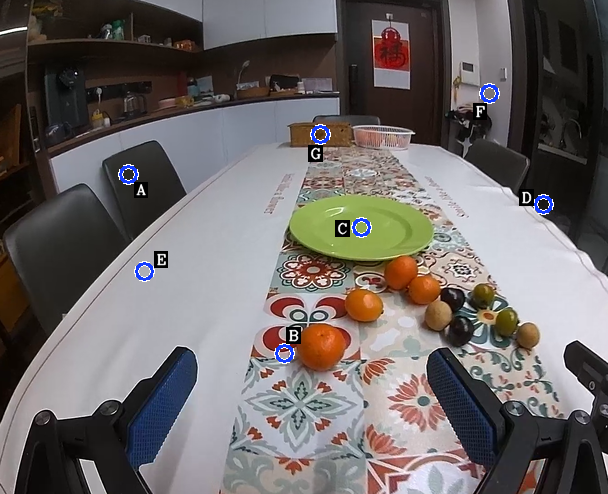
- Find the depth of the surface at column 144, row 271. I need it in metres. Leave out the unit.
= 0.372
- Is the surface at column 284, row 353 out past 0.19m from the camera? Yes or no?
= yes
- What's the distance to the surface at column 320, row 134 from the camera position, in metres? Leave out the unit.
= 1.082
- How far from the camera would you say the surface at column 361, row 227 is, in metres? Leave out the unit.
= 0.431
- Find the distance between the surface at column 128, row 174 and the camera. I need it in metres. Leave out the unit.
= 0.916
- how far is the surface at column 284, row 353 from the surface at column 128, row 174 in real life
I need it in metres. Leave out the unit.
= 1.031
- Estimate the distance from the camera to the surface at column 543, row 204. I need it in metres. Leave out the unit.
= 1.660
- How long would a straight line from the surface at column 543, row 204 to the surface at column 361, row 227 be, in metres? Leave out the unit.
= 2.281
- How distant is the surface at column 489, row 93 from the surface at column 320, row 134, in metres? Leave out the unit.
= 1.738
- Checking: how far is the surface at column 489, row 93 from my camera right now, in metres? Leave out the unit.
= 1.648
